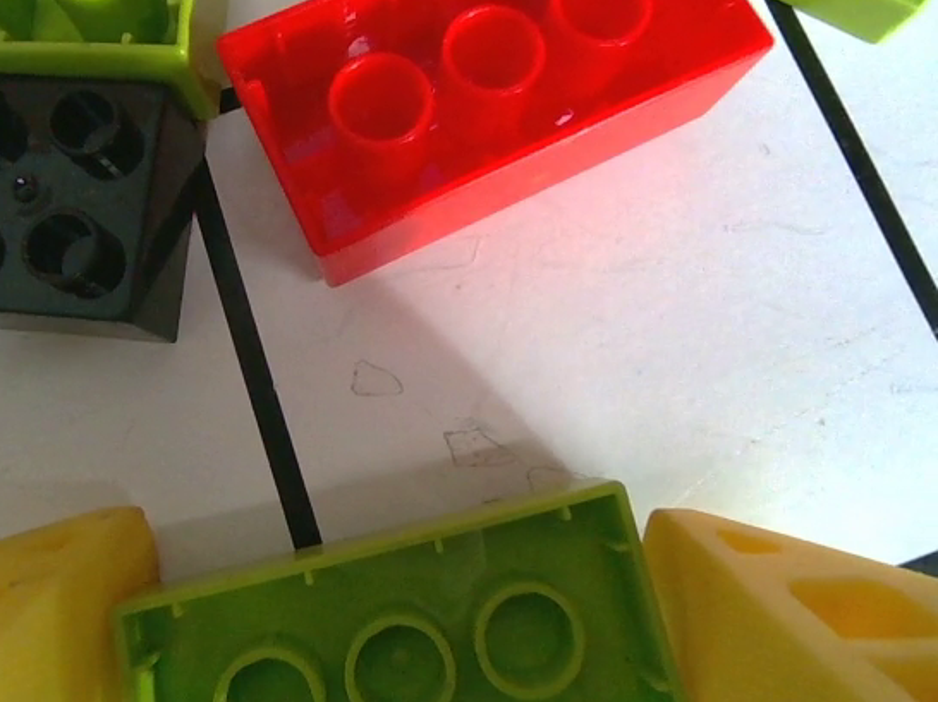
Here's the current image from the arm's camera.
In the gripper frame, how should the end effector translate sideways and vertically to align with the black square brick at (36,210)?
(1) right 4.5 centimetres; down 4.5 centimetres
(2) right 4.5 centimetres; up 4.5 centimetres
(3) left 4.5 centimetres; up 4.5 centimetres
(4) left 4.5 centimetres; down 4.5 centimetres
(3) left 4.5 centimetres; up 4.5 centimetres
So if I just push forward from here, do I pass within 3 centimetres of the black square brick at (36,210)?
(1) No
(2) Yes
(1) No
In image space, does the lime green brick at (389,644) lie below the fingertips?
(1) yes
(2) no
(1) yes
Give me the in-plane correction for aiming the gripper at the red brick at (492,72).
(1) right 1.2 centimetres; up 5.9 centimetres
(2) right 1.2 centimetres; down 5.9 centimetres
(1) right 1.2 centimetres; up 5.9 centimetres
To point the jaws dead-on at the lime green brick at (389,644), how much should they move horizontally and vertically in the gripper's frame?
Left 0.1 centimetres; down 0.3 centimetres
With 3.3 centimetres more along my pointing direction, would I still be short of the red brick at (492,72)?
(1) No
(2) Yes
(1) No
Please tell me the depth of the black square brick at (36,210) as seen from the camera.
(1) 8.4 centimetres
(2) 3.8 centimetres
(1) 8.4 centimetres
